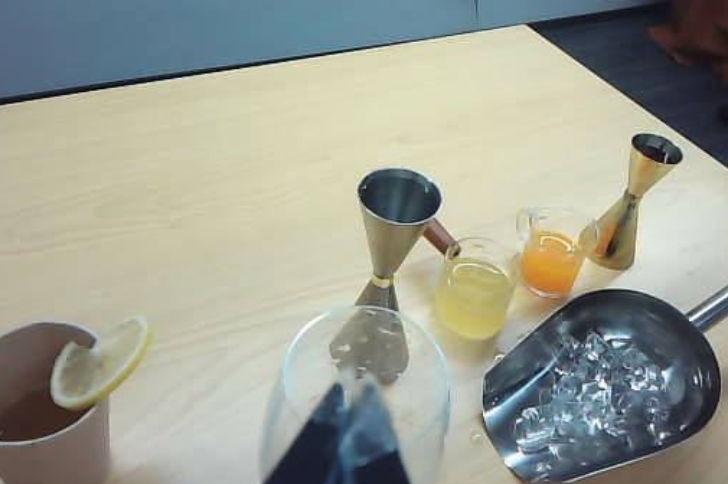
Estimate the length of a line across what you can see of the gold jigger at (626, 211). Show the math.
Real size ~ 13.0 cm
Edge pixels: (602, 264), (662, 137)
Size in the image = sqrt((662 - 602)**2 + (264 - 137)**2) = 140 px
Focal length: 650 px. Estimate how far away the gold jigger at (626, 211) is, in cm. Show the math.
Depth = focal length * real size / size in the image = 650 * 13.0 / 140 = 60.4 cm
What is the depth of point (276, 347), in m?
0.485
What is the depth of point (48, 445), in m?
0.321
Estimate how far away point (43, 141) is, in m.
0.624
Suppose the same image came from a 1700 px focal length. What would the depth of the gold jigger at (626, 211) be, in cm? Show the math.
Depth = focal length * real size / size in the image = 1700 * 13.0 / 140 = 157.9 cm
